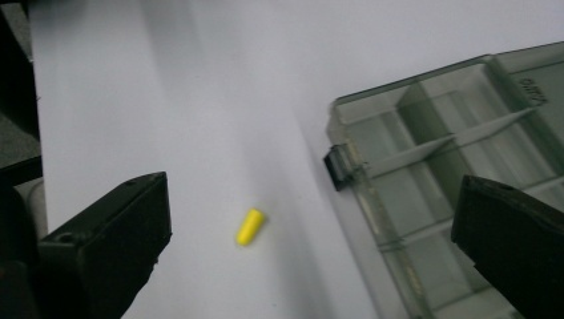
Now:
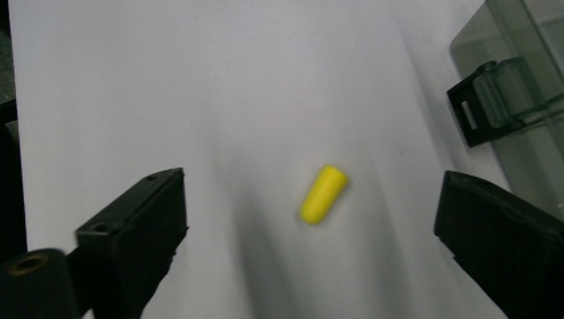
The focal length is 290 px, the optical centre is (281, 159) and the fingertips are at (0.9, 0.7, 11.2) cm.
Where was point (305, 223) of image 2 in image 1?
[240, 245]
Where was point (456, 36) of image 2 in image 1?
[326, 125]
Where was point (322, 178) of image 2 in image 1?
[249, 216]
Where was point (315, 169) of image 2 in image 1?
[244, 211]
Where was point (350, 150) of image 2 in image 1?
[267, 198]
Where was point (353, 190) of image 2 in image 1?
[270, 223]
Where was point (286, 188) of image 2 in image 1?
[226, 223]
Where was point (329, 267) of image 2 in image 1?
[256, 273]
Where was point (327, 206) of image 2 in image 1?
[253, 234]
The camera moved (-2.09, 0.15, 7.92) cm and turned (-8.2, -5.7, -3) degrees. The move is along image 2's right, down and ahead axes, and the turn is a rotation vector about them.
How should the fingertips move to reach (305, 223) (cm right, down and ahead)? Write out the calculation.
Same point in image 1: (240, 245)
Lens distortion: small
Without the rotation = (240, 245) rotated by (8.2, 5.7, 3) degrees = (267, 199)
Parallax in x = 267 - 305 = -38 px
Pixels from centre = 267 - 281 = -14 px
Depth = (focal length * move right - pixels from centre * move ahead) / parallax = (290 * (-2.09) - (-14) * 7.92) / (-38) = (-606.1 - (-110.88)) / (-38) = -495.22 / (-38) = 13.0 cm
Right of the camera = (x - centre x) * depth / focal length = (305 - 281) * 13.0 / 290 = 1.1 cm
Down from the camera = (y - centre y) * depth / focal length = (223 - 159) * 13.0 / 290 = 2.9 cm
From the fingertips = (right, down, depth) - fingertips = (1.1, 2.9, 13.0) - (0.9, 0.7, 11.2) = (0.2, 2.2, 1.8) cm
Would the fingertips close on that exact spot? no
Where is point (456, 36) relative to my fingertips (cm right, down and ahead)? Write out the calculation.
Same point in image 1: (326, 125)
Lens distortion: small
Without the rotation = (326, 125) rotated by (8.2, 5.7, 3) degrees = (361, 84)
Parallax in x = 361 - 456 = -95 px
Pixels from centre = 361 - 281 = 80 px
Depth = (focal length * move right - pixels from centre * move ahead) / parallax = (290 * (-2.09) - 80 * 7.92) / (-95) = (-606.1 - 633.6) / (-95) = -1239.7 / (-95) = 13.0 cm
Right of the camera = (x - centre x) * depth / focal length = (456 - 281) * 13.0 / 290 = 7.8 cm
Down from the camera = (y - centre y) * depth / focal length = (36 - 159) * 13.0 / 290 = -5.5 cm
From the fingertips = (right, down, depth) - fingertips = (7.8, -5.5, 13.0) - (0.9, 0.7, 11.2) = (6.9, -6.2, 1.8) cm
Would the fingertips close on that exact spot? no
